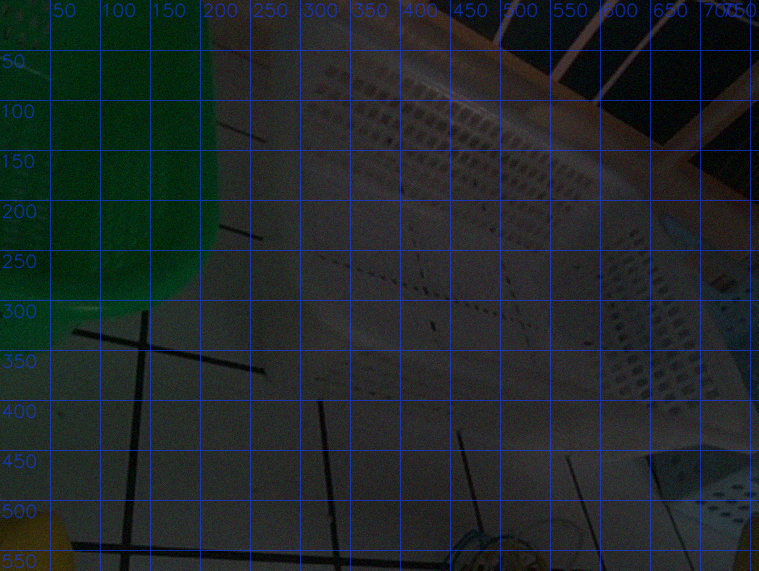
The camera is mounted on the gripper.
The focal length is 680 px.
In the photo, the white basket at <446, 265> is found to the right of the gripper.
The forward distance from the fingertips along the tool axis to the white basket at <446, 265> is 41.5 centimetres.
